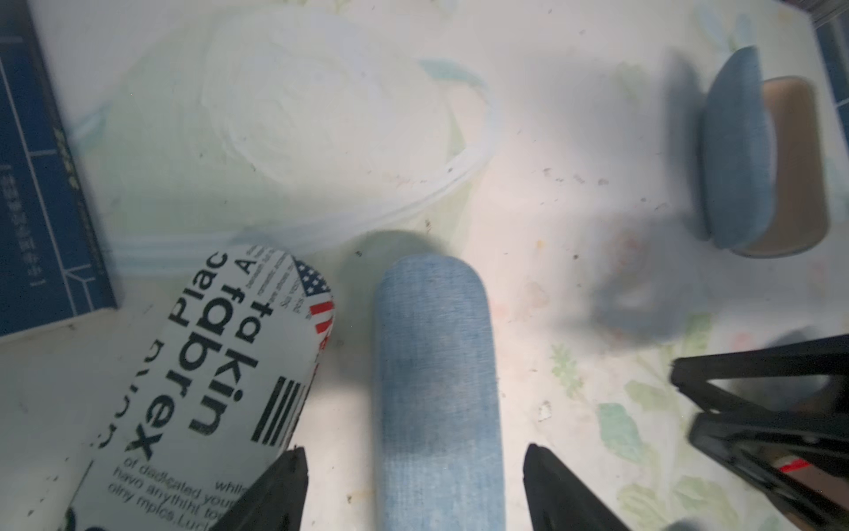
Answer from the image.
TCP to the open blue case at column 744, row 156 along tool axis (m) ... 0.18
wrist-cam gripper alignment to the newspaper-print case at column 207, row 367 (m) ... left: 0.08; up: 0.01
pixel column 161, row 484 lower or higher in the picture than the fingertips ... lower
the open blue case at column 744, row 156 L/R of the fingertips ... right
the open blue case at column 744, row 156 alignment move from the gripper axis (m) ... right: 0.25; up: 0.07
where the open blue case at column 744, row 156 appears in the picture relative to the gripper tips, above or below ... above
